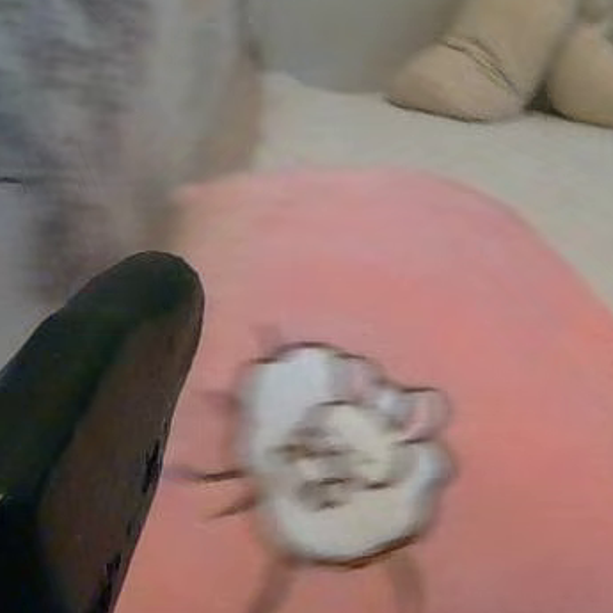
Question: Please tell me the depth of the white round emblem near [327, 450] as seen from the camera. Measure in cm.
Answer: 23.4 centimeters

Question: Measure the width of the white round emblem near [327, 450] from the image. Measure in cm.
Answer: 7.1 centimeters

